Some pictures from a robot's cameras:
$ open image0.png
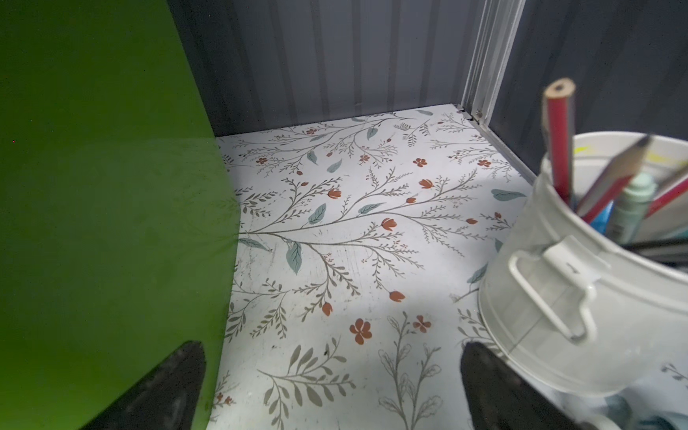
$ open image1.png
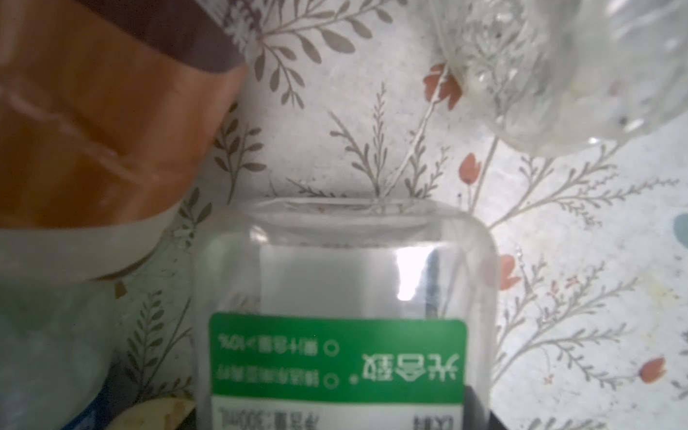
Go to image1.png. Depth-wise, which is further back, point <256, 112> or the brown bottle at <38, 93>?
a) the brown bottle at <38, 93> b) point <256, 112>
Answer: b)
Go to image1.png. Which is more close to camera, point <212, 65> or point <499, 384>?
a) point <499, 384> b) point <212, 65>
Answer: b)
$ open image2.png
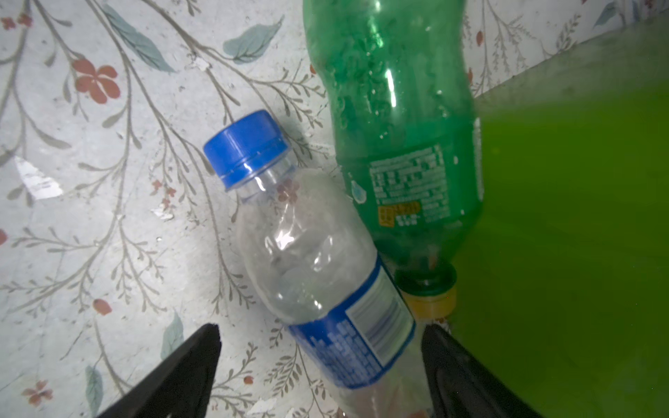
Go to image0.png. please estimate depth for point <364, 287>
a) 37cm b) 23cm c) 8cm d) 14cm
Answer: b)
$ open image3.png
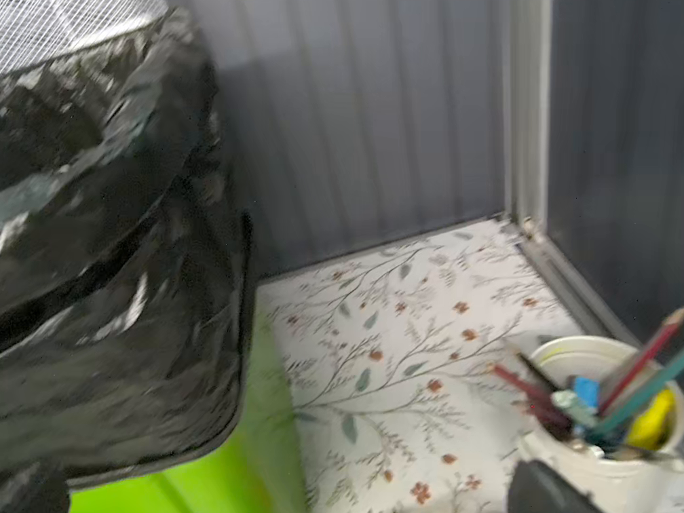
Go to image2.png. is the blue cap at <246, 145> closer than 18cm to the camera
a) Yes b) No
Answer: a)
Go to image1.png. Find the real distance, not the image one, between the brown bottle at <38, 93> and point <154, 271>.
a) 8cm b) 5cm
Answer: a)
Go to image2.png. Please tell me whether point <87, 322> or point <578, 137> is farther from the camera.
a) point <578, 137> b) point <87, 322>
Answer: b)
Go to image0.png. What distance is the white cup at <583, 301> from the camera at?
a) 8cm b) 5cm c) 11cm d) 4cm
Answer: c)
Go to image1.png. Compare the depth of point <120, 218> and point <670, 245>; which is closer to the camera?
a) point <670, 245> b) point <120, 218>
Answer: b)
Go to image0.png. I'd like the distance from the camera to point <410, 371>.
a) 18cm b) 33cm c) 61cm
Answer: a)
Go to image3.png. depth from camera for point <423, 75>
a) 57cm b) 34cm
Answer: a)
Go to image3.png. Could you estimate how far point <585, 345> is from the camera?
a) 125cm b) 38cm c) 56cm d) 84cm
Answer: b)
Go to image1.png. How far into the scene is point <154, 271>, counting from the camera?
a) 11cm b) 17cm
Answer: a)
